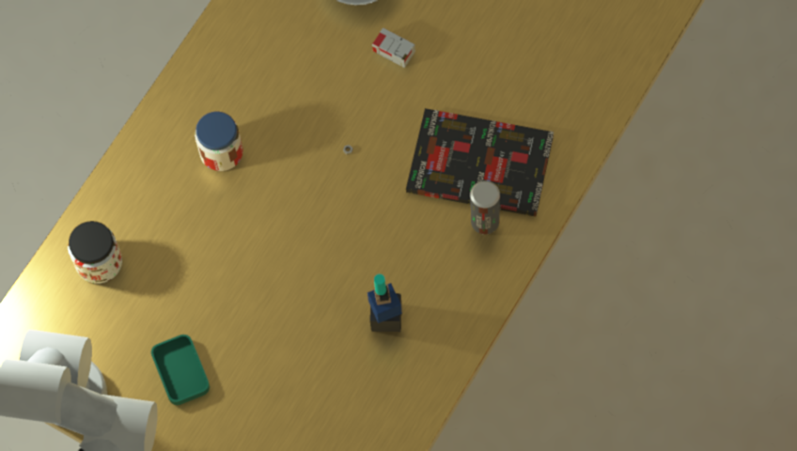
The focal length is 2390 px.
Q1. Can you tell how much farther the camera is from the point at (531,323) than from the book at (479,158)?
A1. 0.78 meters farther.

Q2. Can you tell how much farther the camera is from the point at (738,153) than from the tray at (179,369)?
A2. 1.04 meters farther.

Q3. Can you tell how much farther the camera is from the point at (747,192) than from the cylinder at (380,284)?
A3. 1.16 meters farther.

